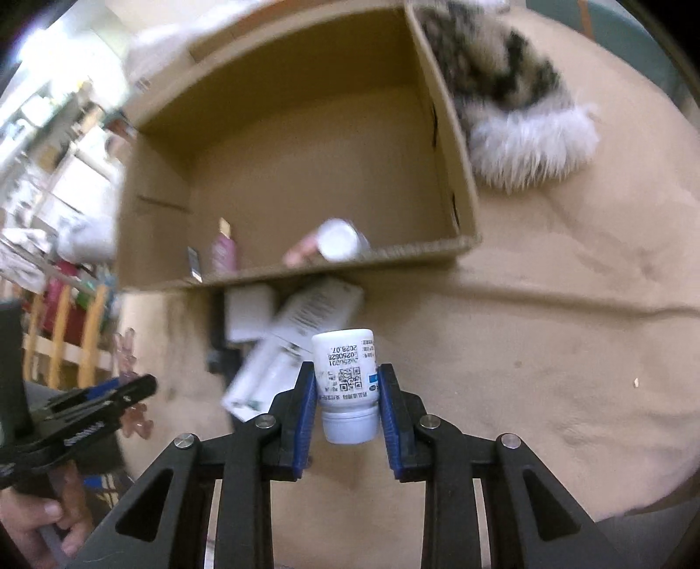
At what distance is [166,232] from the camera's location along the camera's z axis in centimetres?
23.4

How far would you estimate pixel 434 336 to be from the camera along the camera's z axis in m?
0.173

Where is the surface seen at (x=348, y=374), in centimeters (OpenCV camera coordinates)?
(0.0, 2.8, 10.3)

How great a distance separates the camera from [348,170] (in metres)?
0.214

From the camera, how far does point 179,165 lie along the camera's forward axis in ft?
0.792

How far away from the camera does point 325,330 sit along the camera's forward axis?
0.177m

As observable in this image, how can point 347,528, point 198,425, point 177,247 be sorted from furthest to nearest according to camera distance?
point 177,247 > point 198,425 > point 347,528

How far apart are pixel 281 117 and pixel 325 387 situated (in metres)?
0.269

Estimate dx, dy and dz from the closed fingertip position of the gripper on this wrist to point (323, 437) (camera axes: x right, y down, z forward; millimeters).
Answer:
(-19, 57, 43)

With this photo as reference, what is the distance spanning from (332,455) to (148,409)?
229mm

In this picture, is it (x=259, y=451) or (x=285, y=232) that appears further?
(x=285, y=232)

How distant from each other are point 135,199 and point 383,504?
13.31 inches

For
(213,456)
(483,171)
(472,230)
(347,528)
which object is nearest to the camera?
(213,456)

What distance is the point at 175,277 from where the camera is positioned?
24.8 cm

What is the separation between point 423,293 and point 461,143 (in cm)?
10.8

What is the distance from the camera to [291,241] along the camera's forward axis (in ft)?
0.760

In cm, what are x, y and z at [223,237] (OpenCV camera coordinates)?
(-12.4, -6.6, 24.3)

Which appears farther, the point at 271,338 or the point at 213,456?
the point at 271,338

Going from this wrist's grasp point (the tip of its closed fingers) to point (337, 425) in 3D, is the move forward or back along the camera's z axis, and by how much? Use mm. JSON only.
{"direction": "back", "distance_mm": 28}

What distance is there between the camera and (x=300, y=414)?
0.276ft

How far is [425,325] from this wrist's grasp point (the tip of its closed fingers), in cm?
7.4

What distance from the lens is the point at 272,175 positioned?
0.236 m

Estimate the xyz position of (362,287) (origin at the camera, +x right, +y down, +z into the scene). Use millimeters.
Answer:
(11, -12, 199)

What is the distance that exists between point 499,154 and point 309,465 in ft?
0.888

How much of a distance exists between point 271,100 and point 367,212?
0.153 meters

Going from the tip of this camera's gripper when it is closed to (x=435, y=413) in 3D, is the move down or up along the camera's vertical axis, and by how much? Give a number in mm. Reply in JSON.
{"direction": "down", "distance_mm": 34}

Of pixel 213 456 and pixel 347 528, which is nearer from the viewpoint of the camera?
pixel 213 456
